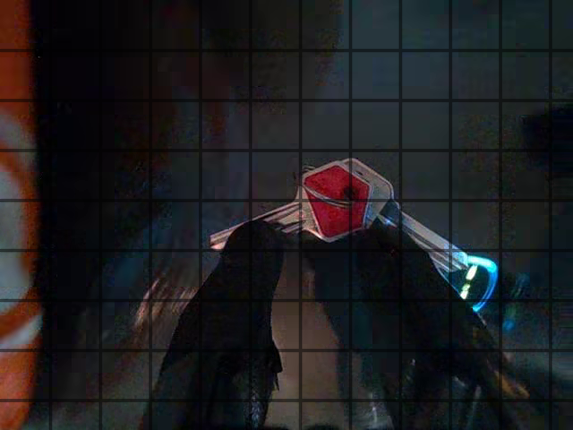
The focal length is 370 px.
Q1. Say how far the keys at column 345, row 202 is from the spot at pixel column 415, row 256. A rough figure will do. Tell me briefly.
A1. Around 32 mm, point to point.

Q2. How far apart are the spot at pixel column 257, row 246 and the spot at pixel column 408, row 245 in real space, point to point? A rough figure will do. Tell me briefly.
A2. Around 36 mm.

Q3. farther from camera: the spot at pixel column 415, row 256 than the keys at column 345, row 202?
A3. no

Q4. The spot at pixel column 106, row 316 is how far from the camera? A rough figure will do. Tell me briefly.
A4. Estimated at 131 mm.

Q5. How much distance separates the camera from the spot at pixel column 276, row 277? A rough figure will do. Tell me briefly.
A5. Looks like 94 mm.

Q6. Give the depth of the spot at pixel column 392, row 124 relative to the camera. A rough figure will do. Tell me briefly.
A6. 121 mm, roughly.

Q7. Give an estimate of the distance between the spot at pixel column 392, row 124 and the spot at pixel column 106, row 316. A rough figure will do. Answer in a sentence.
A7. I'd say 123 mm.

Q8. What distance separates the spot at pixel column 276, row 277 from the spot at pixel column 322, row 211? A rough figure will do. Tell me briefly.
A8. roughly 25 mm

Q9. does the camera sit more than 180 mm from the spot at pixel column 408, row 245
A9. no

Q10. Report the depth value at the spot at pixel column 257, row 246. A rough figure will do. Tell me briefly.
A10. Around 87 mm.

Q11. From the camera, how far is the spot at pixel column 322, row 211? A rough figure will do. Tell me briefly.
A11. Depth: 106 mm.

